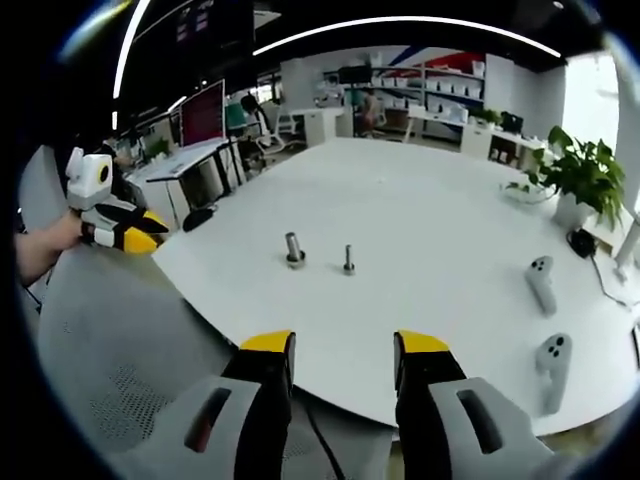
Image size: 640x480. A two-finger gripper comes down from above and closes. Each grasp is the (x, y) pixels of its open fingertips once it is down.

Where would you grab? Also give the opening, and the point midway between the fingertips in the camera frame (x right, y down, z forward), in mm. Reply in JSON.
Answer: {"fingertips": [[280, 257], [307, 241]], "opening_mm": 58, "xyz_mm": [-71, 16, 371]}

